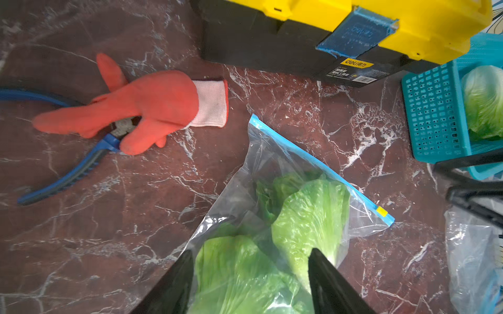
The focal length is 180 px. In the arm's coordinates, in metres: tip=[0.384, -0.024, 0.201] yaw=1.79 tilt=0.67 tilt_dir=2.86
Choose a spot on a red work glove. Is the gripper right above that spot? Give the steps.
Red work glove: at (152, 103)
Going straight down, the gripper lands at: (208, 204)
Gap right in the picture ~ -0.074 m
Gap up in the picture ~ 0.122 m
Picture right, in the arm's axes = (cos(yaw), sin(yaw)) = (cos(1.79), sin(1.79)) = (-0.217, 0.976)
Picture up, in the arm's axes = (-sin(yaw), cos(yaw)) = (-0.976, -0.217)
Move = gap right * picture right + gap up * picture up = -0.074 * (-0.217, 0.976) + 0.122 * (-0.976, -0.217) = (-0.103, -0.099) m
New position = tip + move = (0.384, -0.024) + (-0.103, -0.099) = (0.281, -0.123) m
Length of the move = sqrt((-0.103)**2 + (-0.099)**2) = 0.143 m
Lined up (within 0.02 m)? 0.143 >= 0.02, so no
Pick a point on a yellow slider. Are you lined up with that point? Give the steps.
Yellow slider: at (382, 211)
Going straight down, the gripper lands at: (208, 204)
Gap right in the picture ~ 0.249 m
Gap up in the picture ~ -0.012 m
Picture right, in the arm's axes = (cos(yaw), sin(yaw)) = (cos(1.79), sin(1.79)) = (-0.217, 0.976)
Picture up, in the arm's axes = (-sin(yaw), cos(yaw)) = (-0.976, -0.217)
Move = gap right * picture right + gap up * picture up = 0.249 * (-0.217, 0.976) + (-0.012) * (-0.976, -0.217) = (-0.042, 0.246) m
New position = tip + move = (0.384, -0.024) + (-0.042, 0.246) = (0.342, 0.222) m
Length of the move = sqrt((-0.042)**2 + 0.246**2) = 0.250 m
Lined up (within 0.02 m)? 0.250 >= 0.02, so no
